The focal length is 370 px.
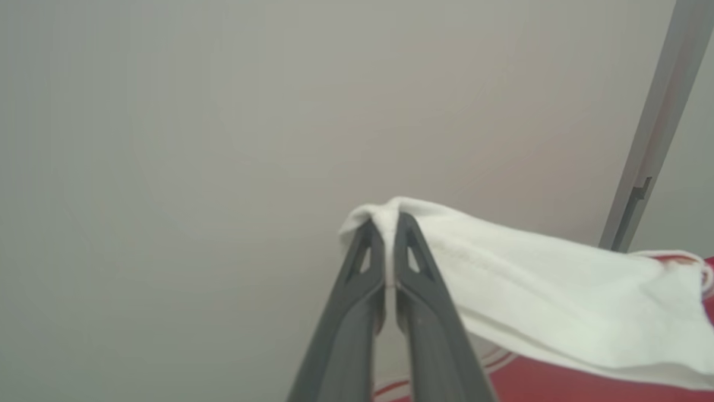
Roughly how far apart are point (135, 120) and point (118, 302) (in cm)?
16.9

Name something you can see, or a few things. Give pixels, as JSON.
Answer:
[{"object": "metal post", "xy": [669, 82]}, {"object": "white sleeve", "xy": [578, 309]}]

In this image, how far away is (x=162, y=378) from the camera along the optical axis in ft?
1.295

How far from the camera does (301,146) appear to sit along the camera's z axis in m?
0.314

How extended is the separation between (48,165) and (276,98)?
0.554ft

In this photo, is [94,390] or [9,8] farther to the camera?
[94,390]

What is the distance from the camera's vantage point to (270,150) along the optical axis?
12.29 inches

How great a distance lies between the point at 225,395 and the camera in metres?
0.428

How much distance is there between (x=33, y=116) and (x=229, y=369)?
292 millimetres

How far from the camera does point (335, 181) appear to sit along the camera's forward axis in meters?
0.338

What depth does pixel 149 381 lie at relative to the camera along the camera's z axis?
0.393m

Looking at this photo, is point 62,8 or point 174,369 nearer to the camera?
point 62,8

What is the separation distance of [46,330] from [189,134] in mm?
221

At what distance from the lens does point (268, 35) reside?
27.2cm

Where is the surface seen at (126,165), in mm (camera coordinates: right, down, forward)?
(-172, -27, 295)

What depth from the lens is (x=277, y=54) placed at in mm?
277

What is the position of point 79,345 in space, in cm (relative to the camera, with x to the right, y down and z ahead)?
(-25.0, 13.1, 35.5)

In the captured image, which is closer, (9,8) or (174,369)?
(9,8)
